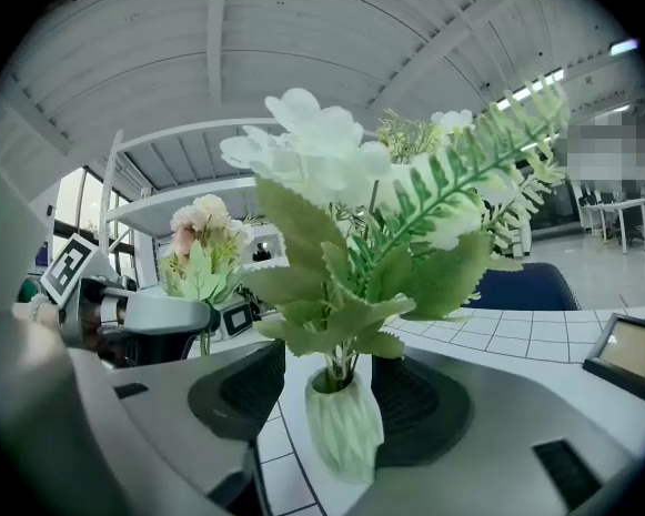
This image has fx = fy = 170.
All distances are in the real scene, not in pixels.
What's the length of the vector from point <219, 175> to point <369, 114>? 2143 millimeters
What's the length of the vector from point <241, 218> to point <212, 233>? 1200 millimeters
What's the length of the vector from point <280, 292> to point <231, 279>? 128 millimeters
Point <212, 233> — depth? 179 millimeters
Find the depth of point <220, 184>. 697 millimeters
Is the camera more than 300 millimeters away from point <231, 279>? no
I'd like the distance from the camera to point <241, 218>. 1228 millimeters
